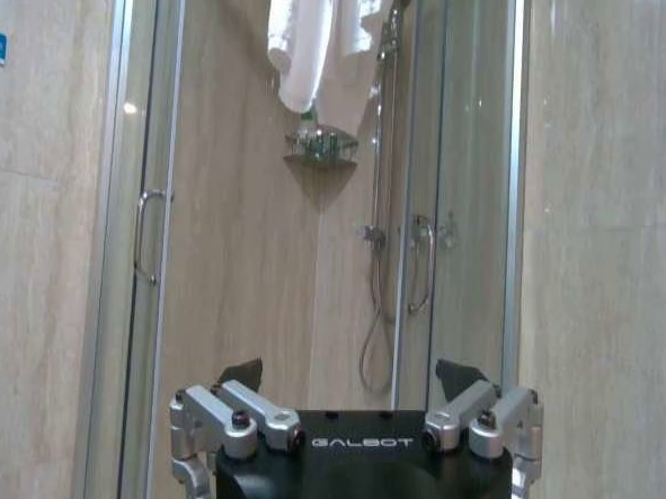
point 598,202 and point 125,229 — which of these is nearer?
point 598,202

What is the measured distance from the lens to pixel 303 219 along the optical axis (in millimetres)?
1575

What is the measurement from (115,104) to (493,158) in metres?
1.11

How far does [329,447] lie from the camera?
0.407 feet

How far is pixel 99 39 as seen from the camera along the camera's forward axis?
3.543ft

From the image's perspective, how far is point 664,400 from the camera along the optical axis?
765 mm

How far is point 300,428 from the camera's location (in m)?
0.13

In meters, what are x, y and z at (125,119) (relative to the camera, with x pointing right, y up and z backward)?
(-0.627, 0.294, -1.100)

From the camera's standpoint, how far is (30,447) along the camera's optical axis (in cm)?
97.8

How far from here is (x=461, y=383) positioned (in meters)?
0.17

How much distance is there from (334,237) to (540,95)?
0.83m

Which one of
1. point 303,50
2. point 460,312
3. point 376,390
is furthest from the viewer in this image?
point 376,390

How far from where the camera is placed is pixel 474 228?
1092 mm

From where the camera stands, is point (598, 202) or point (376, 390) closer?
point (598, 202)

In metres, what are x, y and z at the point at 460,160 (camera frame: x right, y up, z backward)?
(0.398, 0.210, -1.152)

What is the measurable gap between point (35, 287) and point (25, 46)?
484mm

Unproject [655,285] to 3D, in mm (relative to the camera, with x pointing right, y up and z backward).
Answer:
(693, -58, -791)

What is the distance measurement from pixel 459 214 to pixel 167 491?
1158 mm

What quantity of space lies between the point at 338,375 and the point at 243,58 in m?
0.99

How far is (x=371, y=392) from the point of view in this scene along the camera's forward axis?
132.2 cm

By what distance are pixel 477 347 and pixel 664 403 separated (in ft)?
1.31

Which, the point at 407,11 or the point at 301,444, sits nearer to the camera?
the point at 301,444

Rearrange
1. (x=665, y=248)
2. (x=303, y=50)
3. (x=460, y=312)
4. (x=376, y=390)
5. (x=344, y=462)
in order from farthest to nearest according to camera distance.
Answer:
1. (x=376, y=390)
2. (x=460, y=312)
3. (x=665, y=248)
4. (x=303, y=50)
5. (x=344, y=462)
